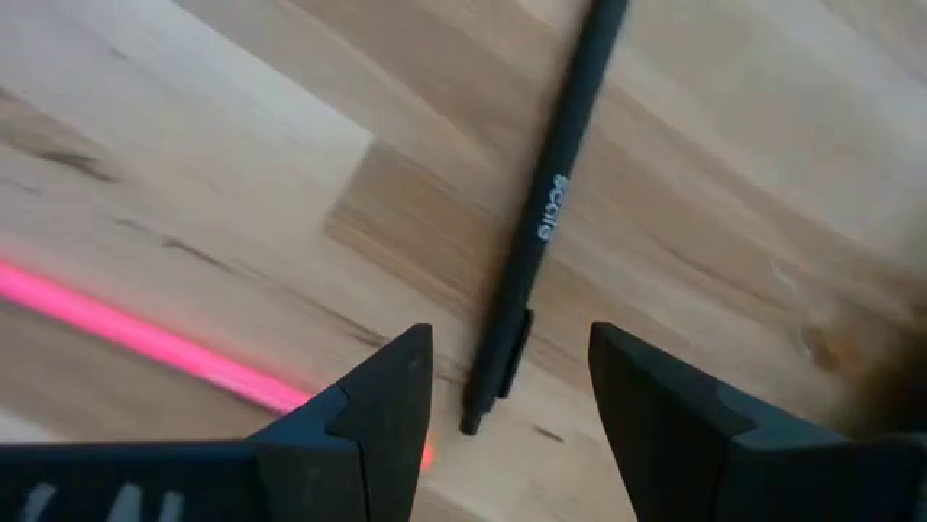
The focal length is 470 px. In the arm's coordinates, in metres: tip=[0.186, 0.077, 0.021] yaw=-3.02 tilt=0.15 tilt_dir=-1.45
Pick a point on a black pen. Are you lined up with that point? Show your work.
Black pen: at (548, 218)
Going straight down, the gripper lands at: (507, 303)
Offset right in the picture ≈ 0.010 m
Offset up in the picture ≈ 0.026 m
Picture right, in the arm's axes = (cos(yaw), sin(yaw)) = (cos(-3.02), sin(-3.02)) = (-0.993, -0.121)
Picture up, in the arm's axes = (-sin(yaw), cos(yaw)) = (0.121, -0.993)
Move = offset right × picture right + offset up × picture up = 0.010 × (-0.993, -0.121) + 0.026 × (0.121, -0.993) = (-0.007, -0.027) m
Target = tip + move = (0.186, 0.077) + (-0.007, -0.027) = (0.179, 0.050) m
Distance to move = √((-0.007)² + (-0.027)²) = 0.028 m
Lined up (within 0.02 m)? 0.028 ≥ 0.02, so no
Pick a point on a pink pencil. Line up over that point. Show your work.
Pink pencil: at (131, 332)
Going straight down, the gripper lands at: (507, 303)
Offset right in the picture ≈ -0.113 m
Offset up in the picture ≈ -0.008 m
Picture right, in the arm's axes = (cos(yaw), sin(yaw)) = (cos(-3.02), sin(-3.02)) = (-0.993, -0.121)
Picture up, in the arm's axes = (-sin(yaw), cos(yaw)) = (0.121, -0.993)
Move = offset right × picture right + offset up × picture up = -0.113 × (-0.993, -0.121) + (-0.008) × (0.121, -0.993) = (0.111, 0.022) m
Target = tip + move = (0.186, 0.077) + (0.111, 0.022) = (0.297, 0.099) m
Distance to move = √(0.111² + 0.022²) = 0.113 m
Lined up before moving (within 0.02 m)? 0.113 ≥ 0.02, so no
